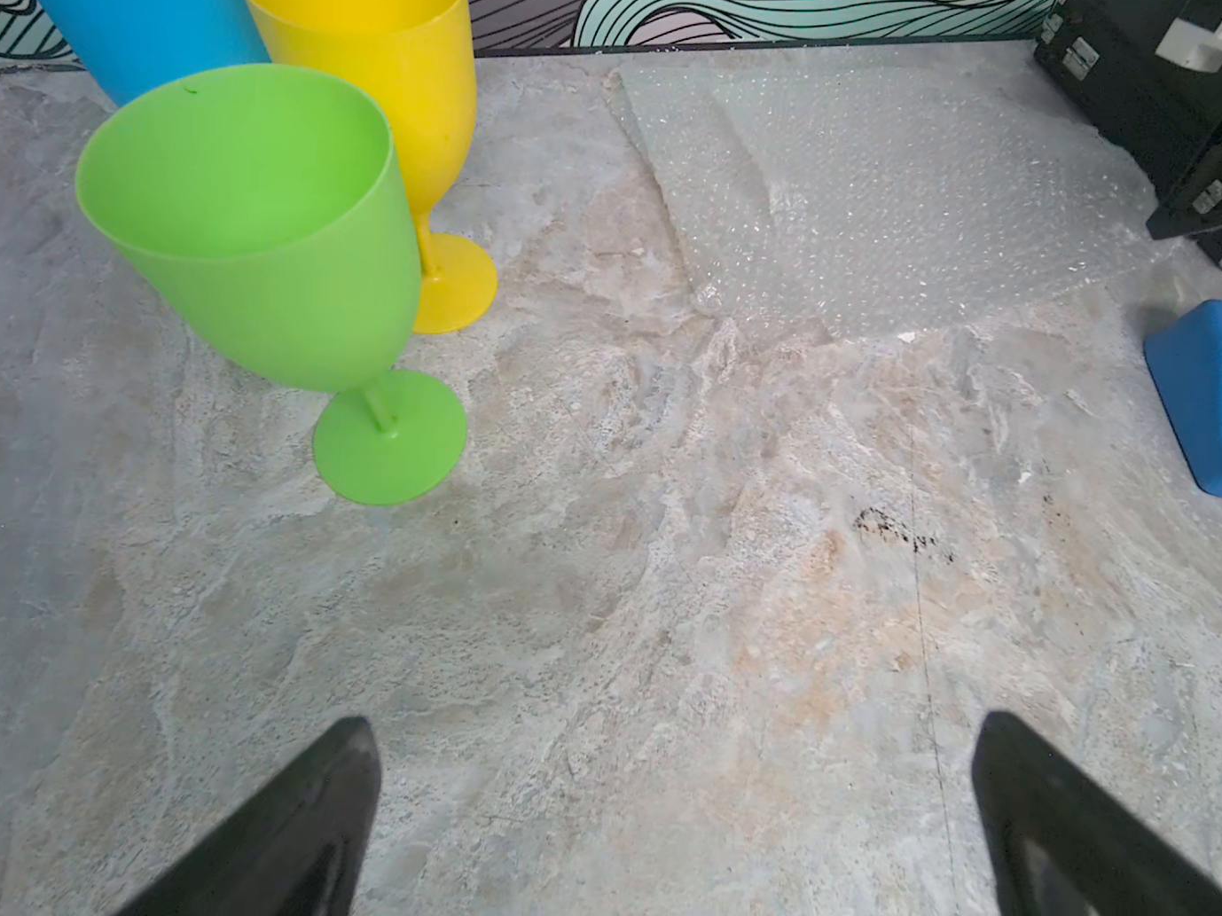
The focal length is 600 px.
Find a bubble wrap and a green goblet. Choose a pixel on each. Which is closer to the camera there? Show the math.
Bubble wrap: at (878, 200), depth ~ 45.9 cm
Green goblet: at (239, 178), depth ~ 21.0 cm
Compare the depths: 21.0 < 45.9
Closer to the camera: green goblet
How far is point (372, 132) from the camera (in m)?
0.20
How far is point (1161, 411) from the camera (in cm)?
40.1
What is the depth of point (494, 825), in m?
0.24
